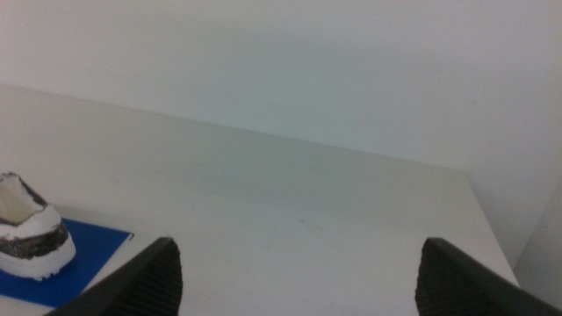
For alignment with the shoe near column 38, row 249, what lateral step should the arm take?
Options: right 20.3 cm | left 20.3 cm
left 20.3 cm
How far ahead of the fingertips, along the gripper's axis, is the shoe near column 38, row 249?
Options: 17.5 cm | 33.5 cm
17.5 cm
